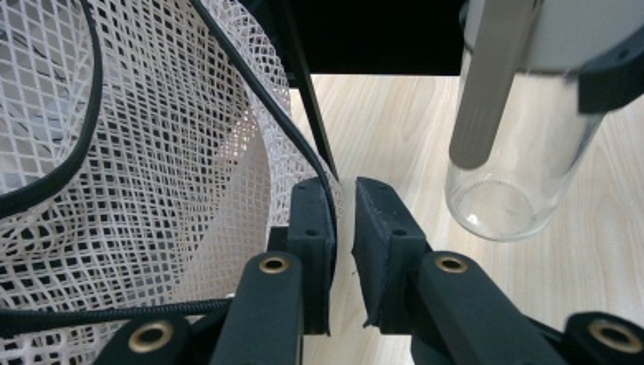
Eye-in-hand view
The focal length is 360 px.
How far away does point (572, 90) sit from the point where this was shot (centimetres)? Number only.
13.3
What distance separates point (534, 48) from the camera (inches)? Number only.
4.9
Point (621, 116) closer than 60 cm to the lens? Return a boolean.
True
